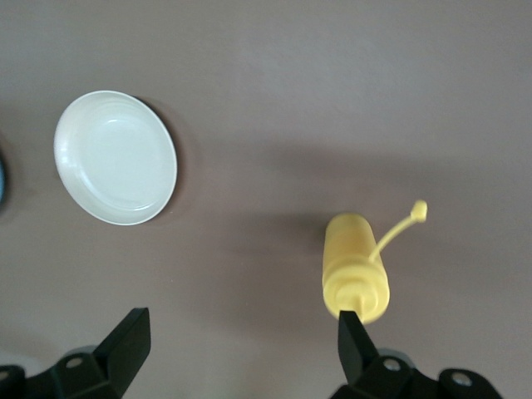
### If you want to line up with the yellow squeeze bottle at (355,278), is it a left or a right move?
right

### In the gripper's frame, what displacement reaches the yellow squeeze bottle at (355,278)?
right 9.1 cm; down 2.6 cm; forward 12.6 cm

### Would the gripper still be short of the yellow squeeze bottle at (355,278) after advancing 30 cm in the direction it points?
no

